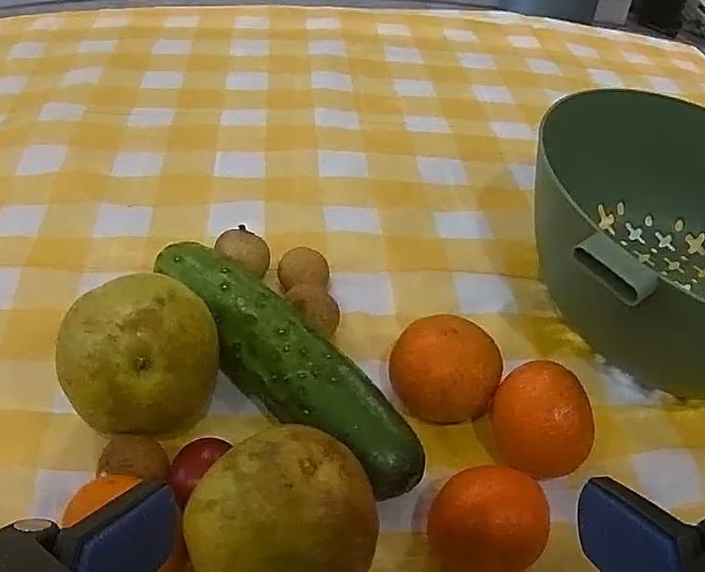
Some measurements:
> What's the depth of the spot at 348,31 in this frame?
I'd say 559 mm.
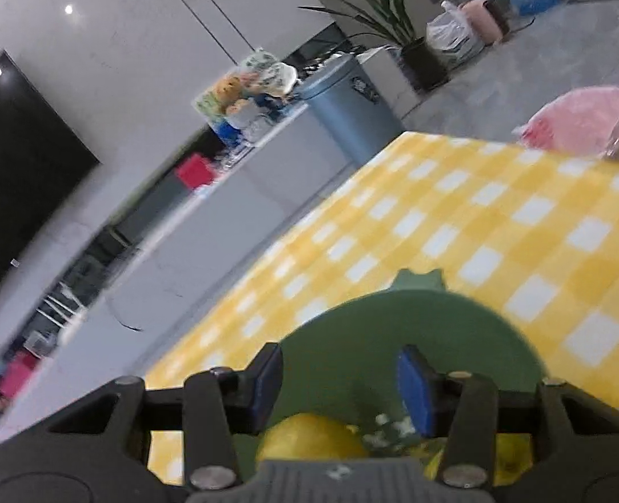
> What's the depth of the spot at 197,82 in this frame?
I'd say 1661 mm.
